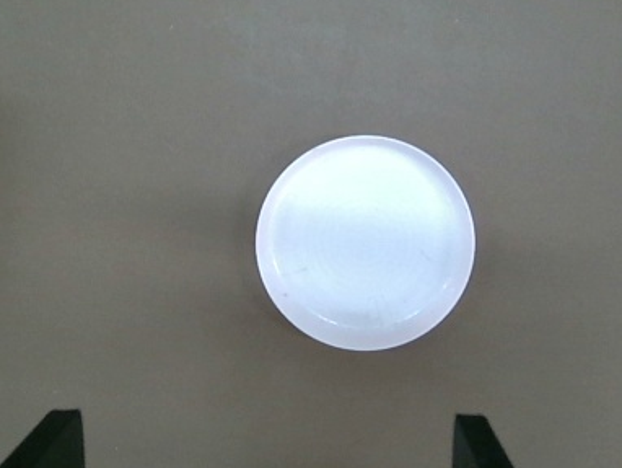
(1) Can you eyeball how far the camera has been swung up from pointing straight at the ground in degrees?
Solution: 11
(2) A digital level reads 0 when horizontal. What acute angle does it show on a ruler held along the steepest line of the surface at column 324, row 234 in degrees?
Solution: 1
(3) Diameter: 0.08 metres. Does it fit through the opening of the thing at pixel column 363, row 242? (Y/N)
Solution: Y
